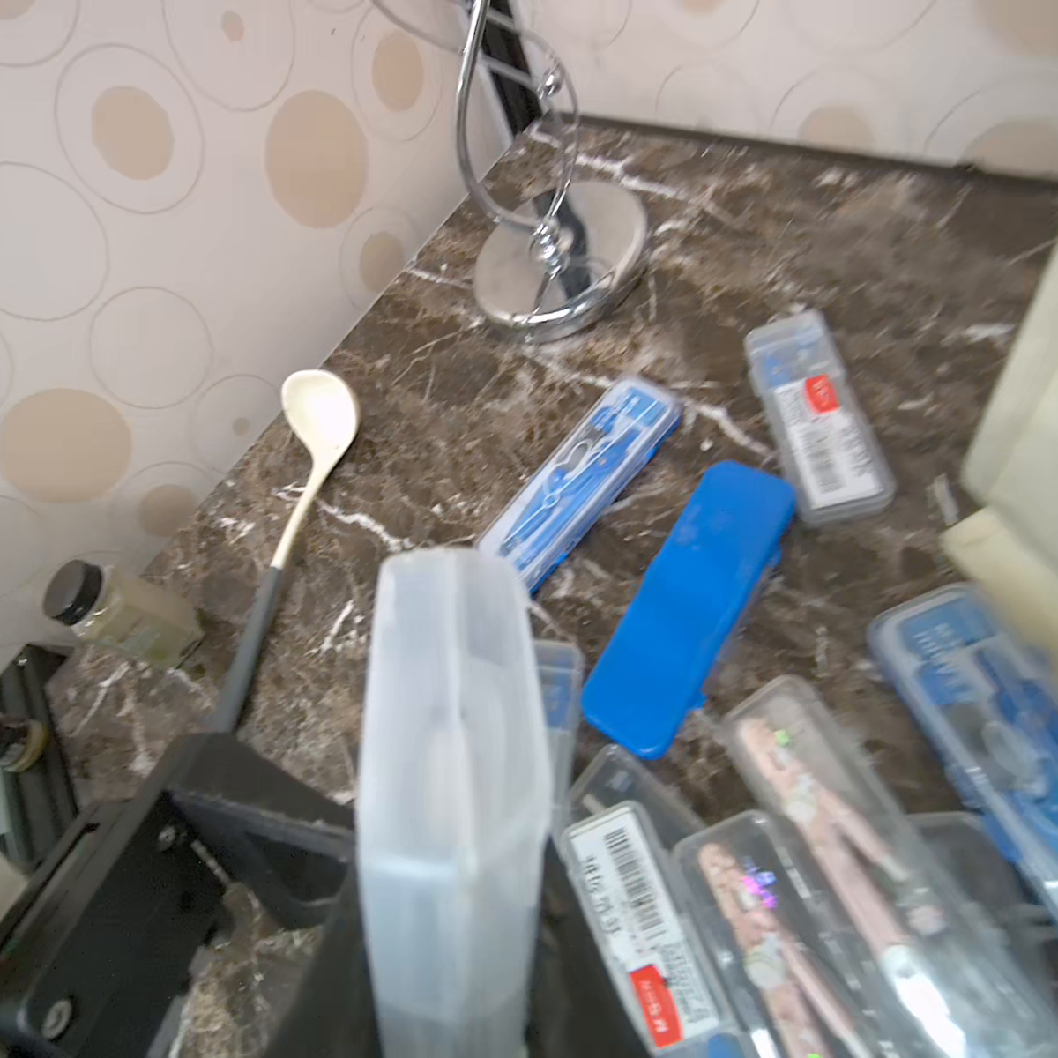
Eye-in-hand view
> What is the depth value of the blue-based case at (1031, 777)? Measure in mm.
230 mm
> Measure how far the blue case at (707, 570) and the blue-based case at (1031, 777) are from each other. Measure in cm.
14 cm
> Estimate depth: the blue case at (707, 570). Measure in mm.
317 mm
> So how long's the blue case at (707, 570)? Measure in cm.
16 cm
